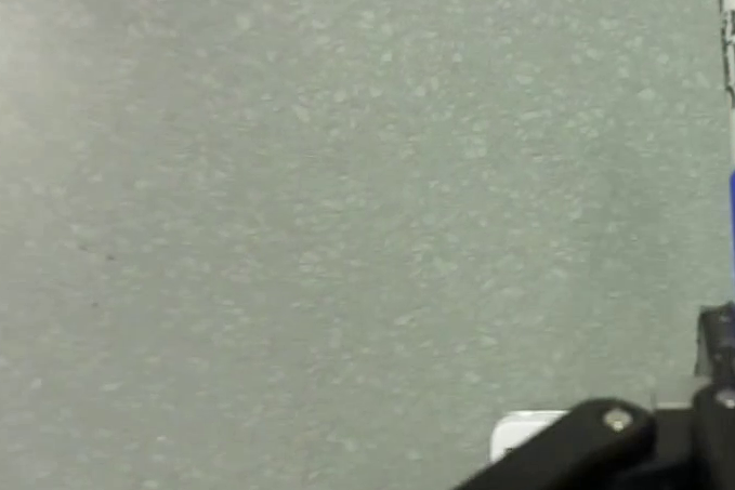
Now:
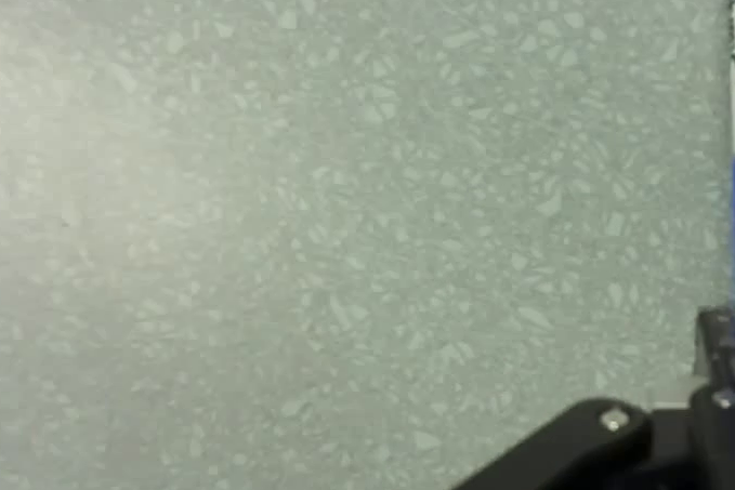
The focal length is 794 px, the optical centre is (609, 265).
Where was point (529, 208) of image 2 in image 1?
[553, 208]
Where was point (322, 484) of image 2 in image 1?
[406, 360]
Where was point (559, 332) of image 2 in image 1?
[563, 278]
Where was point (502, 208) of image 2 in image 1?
[537, 207]
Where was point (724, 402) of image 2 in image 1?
on the gripper
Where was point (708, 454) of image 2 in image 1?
on the gripper
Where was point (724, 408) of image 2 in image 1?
on the gripper
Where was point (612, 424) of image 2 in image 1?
on the gripper
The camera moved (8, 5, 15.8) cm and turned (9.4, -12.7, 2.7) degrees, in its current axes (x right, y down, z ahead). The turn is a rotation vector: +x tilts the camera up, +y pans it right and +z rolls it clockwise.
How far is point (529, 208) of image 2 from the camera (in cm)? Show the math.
In image 1: (553, 208)
Lens distortion: small
Corrected for the turn = (553, 208) rotated by (-9.4, 12.7, -2.7) degrees = (731, 338)
Shift in x = 731 - 529 = 202 px
Pixels from centre = 731 - 609 = 122 px
Depth = (focal length * move right - pixels from centre * move ahead) / shift = (794 * 8 - 122 * 15.8) / 202 = (6352 - 1927.6) / 202 = 4424.4 / 202 = 21.9 cm
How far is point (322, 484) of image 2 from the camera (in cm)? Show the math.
In image 1: (406, 360)
Lens distortion: small
Corrected for the turn = (406, 360) rotated by (-9.4, 12.7, -2.7) degrees = (591, 497)
Shift in x = 591 - 322 = 269 px
Pixels from centre = 591 - 609 = -18 px
Depth = (focal length * move right - pixels from centre * move ahead) / shift = (794 * 8 - (-18) * 15.8) / 269 = (6352 - (-284.4)) / 269 = 6636.4 / 269 = 24.7 cm
